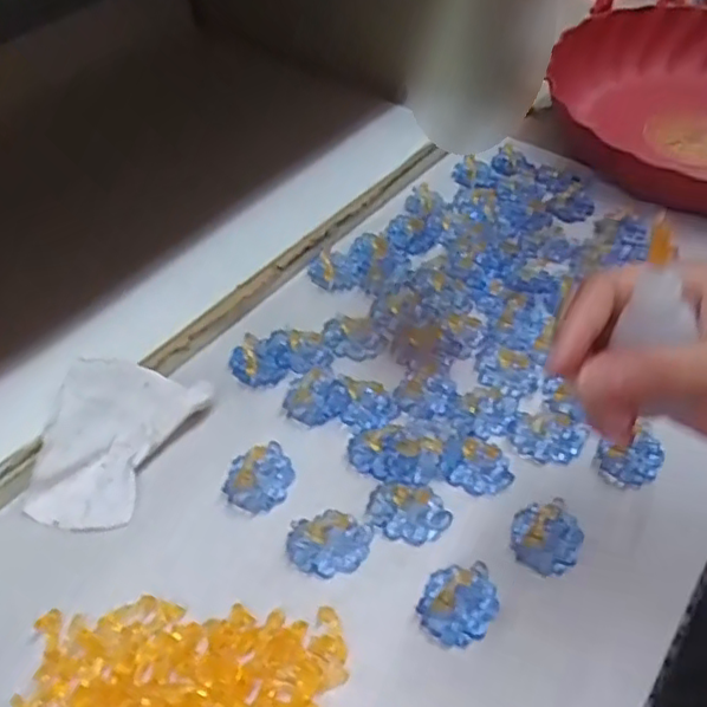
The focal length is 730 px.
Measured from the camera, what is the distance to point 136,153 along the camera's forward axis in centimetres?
87.9

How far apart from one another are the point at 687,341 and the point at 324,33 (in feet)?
1.490

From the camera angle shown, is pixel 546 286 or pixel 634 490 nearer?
pixel 634 490

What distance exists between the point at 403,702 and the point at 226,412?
17.1 cm

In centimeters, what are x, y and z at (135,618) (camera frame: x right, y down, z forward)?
(-9.2, 11.1, 30.5)

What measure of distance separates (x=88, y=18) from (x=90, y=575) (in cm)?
64.9

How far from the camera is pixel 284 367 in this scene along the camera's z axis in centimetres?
40.3

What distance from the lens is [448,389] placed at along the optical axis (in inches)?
15.58

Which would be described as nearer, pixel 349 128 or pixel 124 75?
pixel 349 128

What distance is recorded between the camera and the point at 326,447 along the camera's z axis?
369 millimetres

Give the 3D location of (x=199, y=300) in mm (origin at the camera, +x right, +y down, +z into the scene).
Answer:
(-217, -74, 1022)

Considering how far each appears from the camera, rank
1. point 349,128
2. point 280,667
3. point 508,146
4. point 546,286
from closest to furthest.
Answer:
1. point 280,667
2. point 546,286
3. point 508,146
4. point 349,128

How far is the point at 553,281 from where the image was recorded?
0.443 metres

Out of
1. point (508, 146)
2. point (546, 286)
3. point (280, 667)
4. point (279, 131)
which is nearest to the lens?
point (280, 667)

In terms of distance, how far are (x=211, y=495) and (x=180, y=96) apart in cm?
56.6

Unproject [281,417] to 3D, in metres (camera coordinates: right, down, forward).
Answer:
(-0.037, 0.034, 0.381)

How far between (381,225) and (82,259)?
0.671 m

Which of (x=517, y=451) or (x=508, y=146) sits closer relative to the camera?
(x=517, y=451)

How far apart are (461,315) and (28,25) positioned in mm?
649

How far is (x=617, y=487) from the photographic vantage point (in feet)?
1.167

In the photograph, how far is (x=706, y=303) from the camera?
25.8 cm

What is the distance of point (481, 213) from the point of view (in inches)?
19.01

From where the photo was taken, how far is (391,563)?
1.072 feet
